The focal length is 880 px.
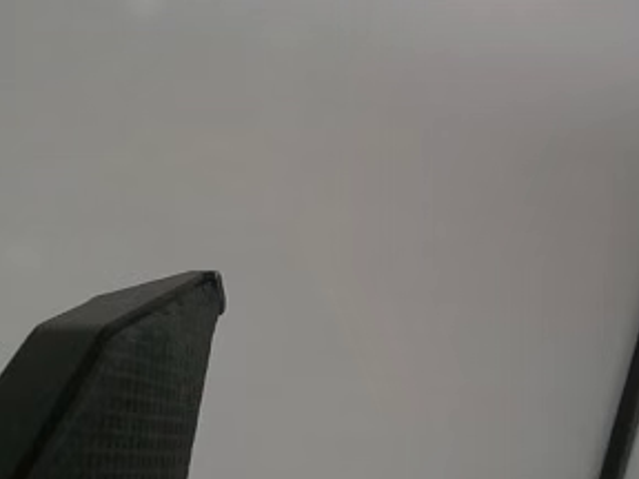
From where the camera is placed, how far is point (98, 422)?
0.245ft

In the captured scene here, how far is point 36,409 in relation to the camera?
7.1cm

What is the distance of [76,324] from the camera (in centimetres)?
8.1

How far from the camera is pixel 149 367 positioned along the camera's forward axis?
8.6 centimetres
